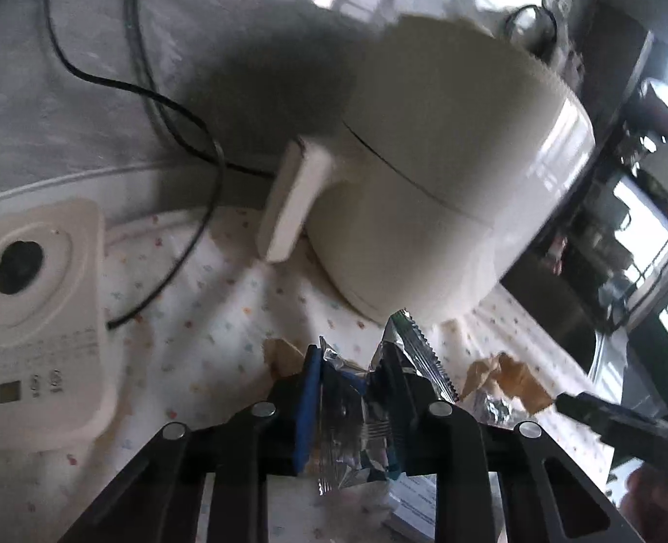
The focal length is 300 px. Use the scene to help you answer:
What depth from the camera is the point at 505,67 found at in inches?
4.98

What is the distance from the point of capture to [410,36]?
0.165m

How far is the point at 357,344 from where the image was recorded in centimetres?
24.6

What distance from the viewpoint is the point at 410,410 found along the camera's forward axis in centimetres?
7.8

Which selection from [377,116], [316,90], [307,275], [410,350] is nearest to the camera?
[410,350]

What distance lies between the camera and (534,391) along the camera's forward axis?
0.719ft

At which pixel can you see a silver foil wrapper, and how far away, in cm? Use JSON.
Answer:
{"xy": [350, 419], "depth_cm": 10.3}

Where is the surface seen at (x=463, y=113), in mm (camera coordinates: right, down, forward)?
(78, -98, 154)

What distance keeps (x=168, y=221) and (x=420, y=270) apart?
0.760 feet

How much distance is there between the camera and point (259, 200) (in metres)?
0.341

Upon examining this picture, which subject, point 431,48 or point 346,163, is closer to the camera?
point 431,48

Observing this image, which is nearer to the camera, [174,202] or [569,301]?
[174,202]

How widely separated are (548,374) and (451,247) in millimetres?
255

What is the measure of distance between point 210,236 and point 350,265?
133 mm

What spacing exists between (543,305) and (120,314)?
762 millimetres

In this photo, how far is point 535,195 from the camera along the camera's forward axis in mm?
185

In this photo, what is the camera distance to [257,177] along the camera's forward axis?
0.327 m

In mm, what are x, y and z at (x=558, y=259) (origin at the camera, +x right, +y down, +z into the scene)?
(438, -26, 467)
